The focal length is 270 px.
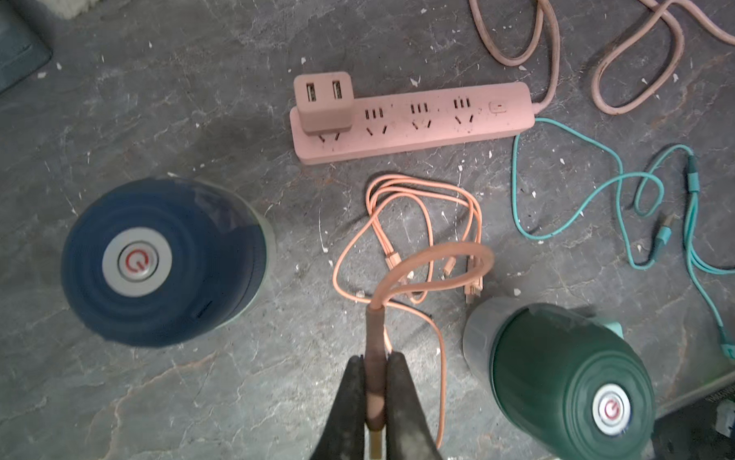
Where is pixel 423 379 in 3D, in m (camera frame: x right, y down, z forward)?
(0.053, 0.130, 0.260)

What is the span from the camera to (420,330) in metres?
0.262

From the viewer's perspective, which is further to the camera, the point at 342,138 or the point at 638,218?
the point at 638,218

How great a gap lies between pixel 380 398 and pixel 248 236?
11.5 cm

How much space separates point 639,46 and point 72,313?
24.82 inches

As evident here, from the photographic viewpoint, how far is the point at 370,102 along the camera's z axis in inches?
9.37

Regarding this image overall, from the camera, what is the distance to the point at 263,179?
0.251 metres

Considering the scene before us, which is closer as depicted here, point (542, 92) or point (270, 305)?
point (270, 305)

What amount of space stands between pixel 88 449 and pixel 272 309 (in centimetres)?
16.4

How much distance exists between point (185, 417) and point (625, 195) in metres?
0.480

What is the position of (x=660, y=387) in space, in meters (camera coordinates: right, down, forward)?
(0.315, 0.158, 0.291)

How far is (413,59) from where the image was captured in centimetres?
27.4

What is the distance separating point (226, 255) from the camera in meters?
0.143

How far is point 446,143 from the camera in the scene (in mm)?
259

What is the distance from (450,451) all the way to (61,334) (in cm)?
34.1

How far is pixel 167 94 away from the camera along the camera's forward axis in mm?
245

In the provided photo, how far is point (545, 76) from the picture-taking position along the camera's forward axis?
0.959 ft

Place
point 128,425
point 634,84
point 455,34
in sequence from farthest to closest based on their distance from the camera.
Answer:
1. point 634,84
2. point 455,34
3. point 128,425

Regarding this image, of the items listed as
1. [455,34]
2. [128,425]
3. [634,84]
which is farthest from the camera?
[634,84]

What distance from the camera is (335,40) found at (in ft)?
0.871

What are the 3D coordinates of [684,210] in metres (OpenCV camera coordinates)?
(0.371, -0.021, 0.307)

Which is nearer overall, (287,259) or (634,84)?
(287,259)

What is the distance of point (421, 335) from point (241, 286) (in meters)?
0.174
